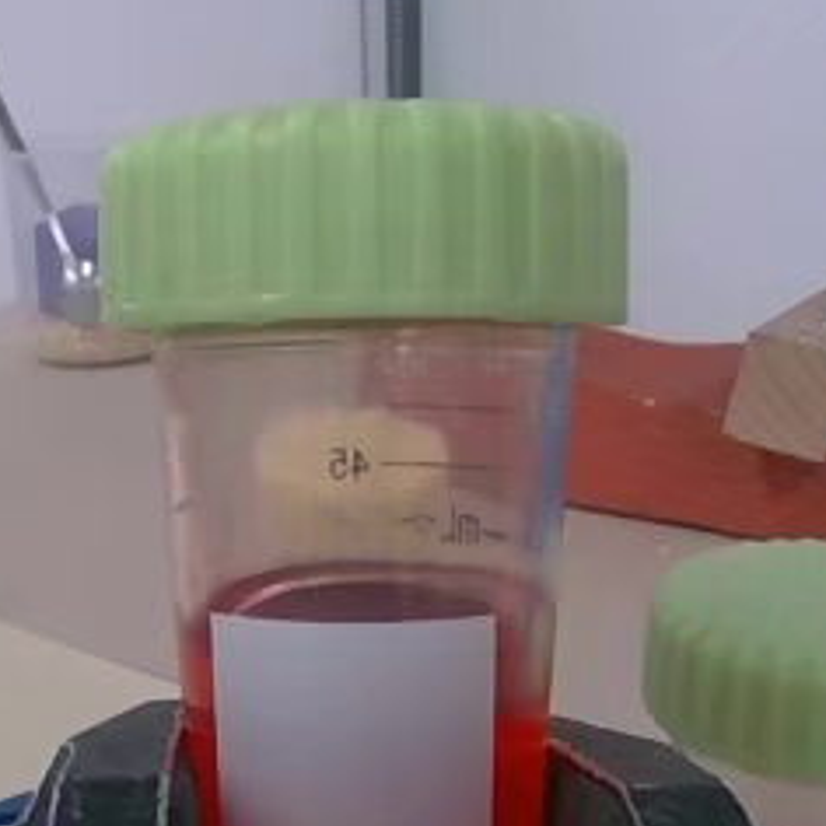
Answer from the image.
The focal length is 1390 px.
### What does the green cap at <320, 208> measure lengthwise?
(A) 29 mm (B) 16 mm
(A)

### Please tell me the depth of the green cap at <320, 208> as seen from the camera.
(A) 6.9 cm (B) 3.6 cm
(A)

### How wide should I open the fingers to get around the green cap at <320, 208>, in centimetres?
1.1 cm.

